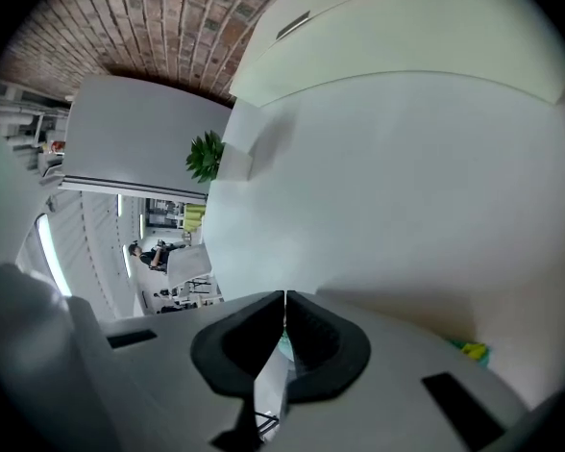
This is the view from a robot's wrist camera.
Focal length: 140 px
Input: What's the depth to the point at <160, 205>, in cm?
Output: 358.9
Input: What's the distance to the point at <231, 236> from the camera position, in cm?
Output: 24.2
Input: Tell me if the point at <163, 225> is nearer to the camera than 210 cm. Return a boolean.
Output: False
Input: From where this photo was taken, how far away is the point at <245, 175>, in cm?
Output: 19.4
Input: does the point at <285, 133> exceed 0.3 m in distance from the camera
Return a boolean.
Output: False
